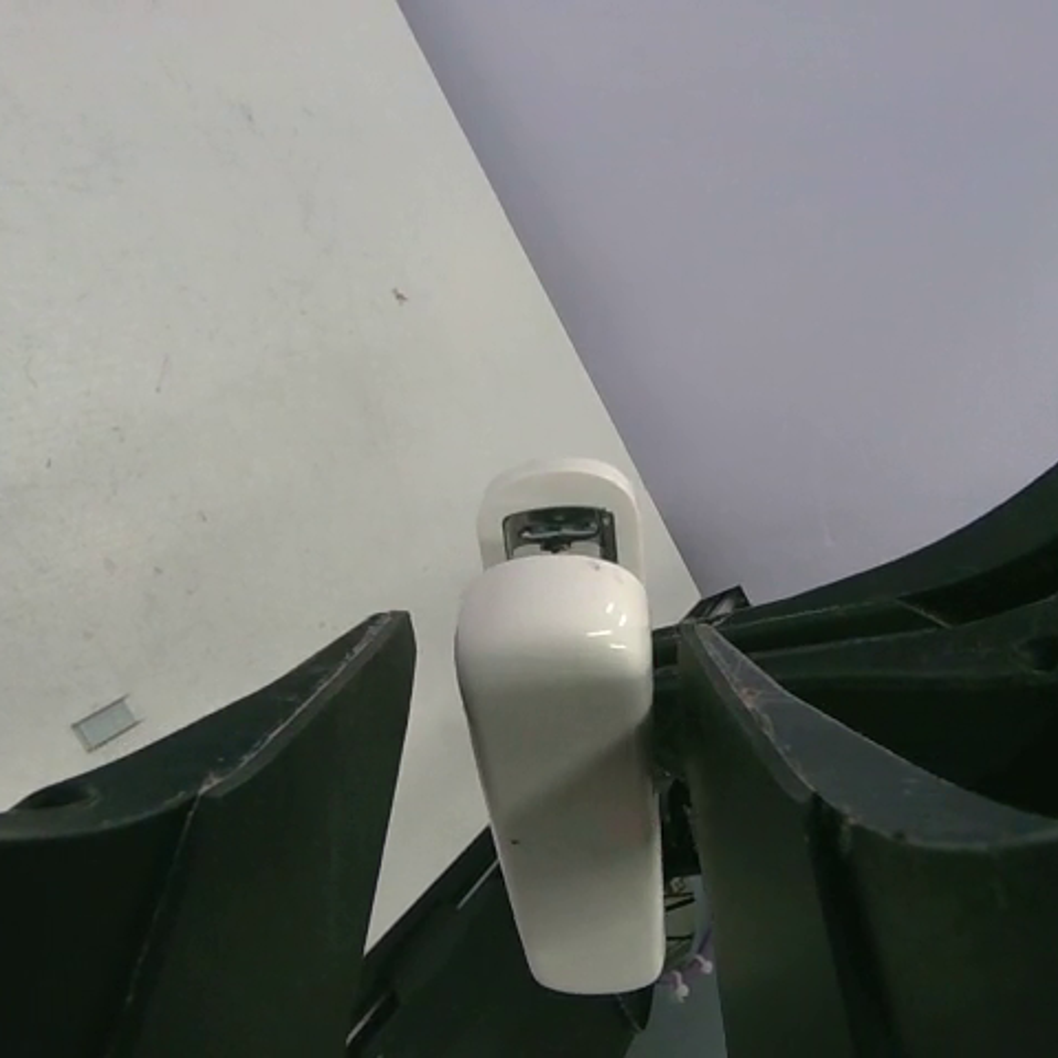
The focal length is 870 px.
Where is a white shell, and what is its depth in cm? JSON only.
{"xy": [560, 774], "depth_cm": 12.9}
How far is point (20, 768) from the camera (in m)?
0.328
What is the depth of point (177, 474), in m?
0.420
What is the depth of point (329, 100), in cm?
60.4
